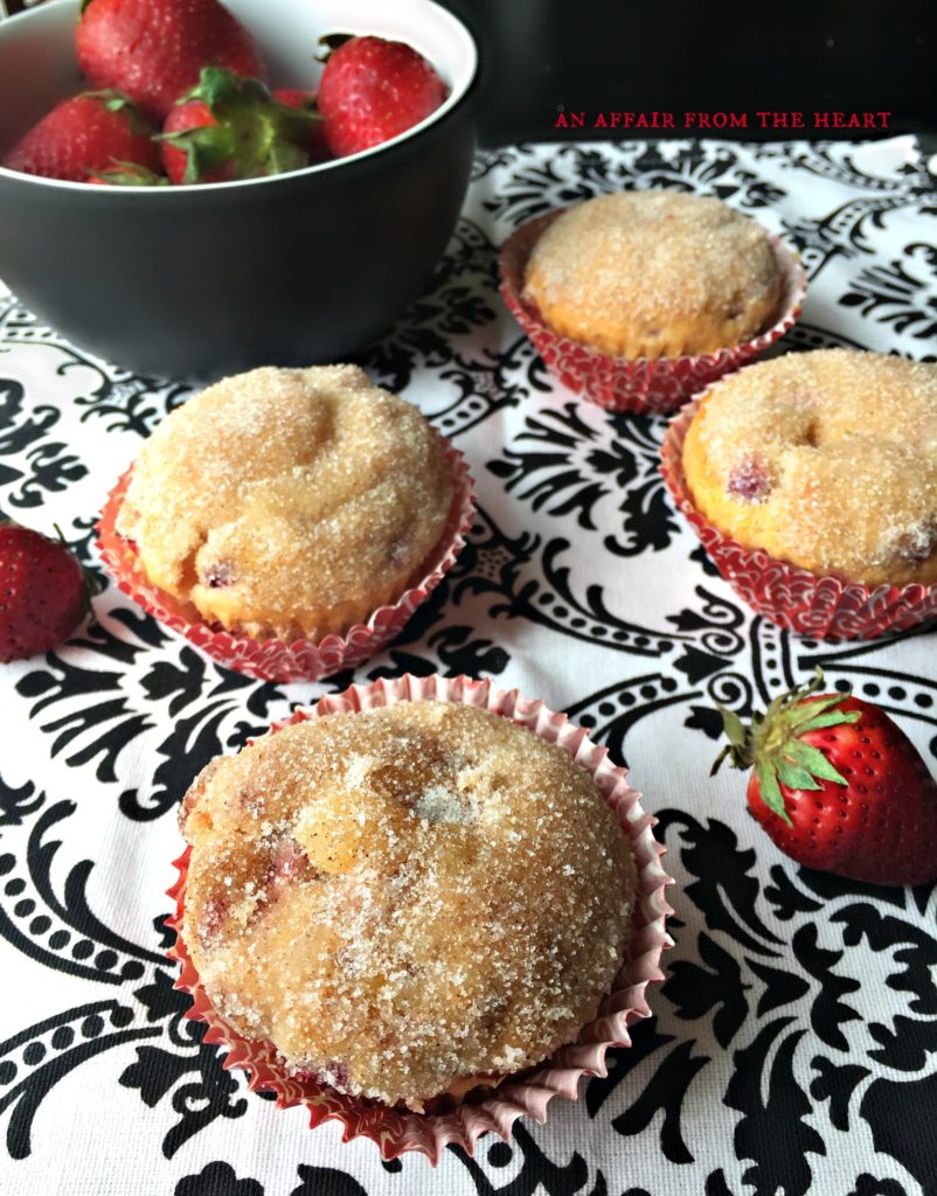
The large muffin in foreground at pixel (x=407, y=896) is approximately 6.9 cm in width.
For the muffin in red cupcake liner at pixel (x=511, y=1087), the width is 7.3 cm.
The distance between the lens and the large muffin in foreground at pixel (x=407, y=896) is 24.2 cm.
The fresh strawberry at pixel (x=233, y=132) and the large muffin in foreground at pixel (x=407, y=896) are 17.9 cm apart.
In the comparison between the muffin in red cupcake liner at pixel (x=511, y=1087) and the fresh strawberry at pixel (x=233, y=132), the closer to the camera is the muffin in red cupcake liner.
